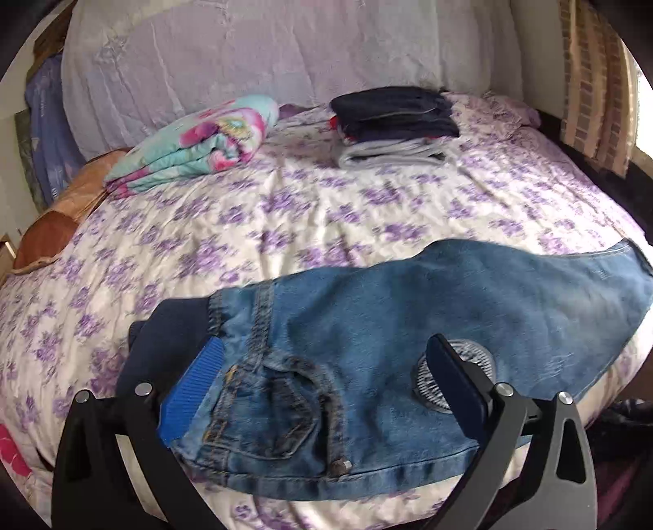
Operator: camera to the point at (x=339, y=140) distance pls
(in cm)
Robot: 45.1 cm
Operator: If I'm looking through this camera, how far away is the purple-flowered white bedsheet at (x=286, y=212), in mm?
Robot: 338 mm
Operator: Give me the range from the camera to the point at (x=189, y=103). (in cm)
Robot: 66.8 cm
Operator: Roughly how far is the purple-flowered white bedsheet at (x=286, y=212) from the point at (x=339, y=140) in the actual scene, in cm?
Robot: 22.6 cm
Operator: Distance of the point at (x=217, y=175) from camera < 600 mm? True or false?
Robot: true
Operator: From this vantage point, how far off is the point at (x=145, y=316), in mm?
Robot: 200 mm
